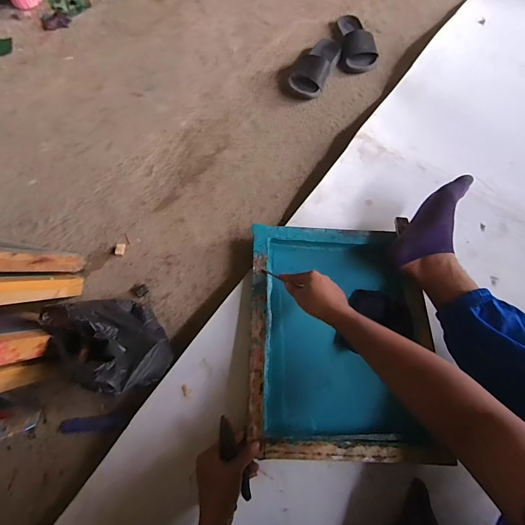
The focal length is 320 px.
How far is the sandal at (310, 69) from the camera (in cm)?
99.6
